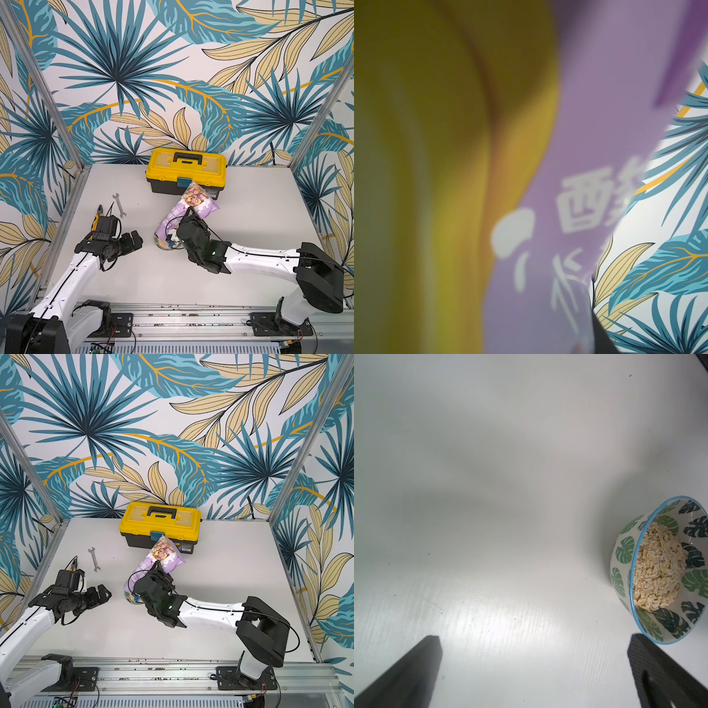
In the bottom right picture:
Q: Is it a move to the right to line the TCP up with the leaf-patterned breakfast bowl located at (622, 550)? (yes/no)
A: yes
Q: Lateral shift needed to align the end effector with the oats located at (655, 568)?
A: 12.1 cm right.
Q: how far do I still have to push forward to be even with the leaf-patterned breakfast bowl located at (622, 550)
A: Estimated 8.1 cm.
